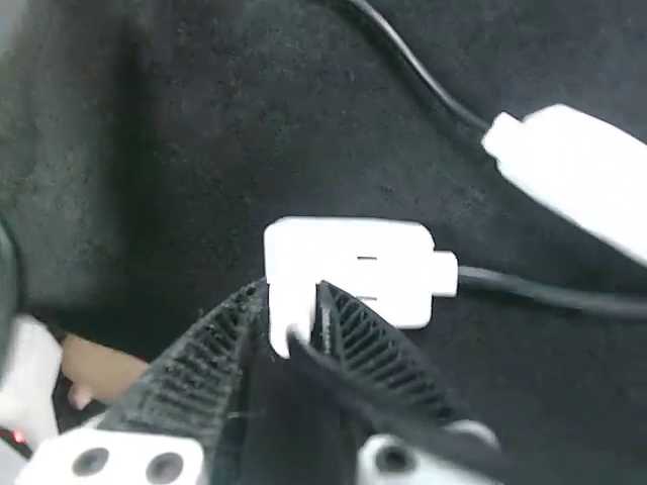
### What's the camera depth reading for the point at column 91, row 336 (inches)?
around 6.6 in

### how far away is the point at column 34, row 81 from the camera in this shot
Measure in inches.
around 6.0 in

### Give an estimate of the distance between the point at column 91, row 336 and the point at column 358, row 195. Measure in inches.
around 4.3 in

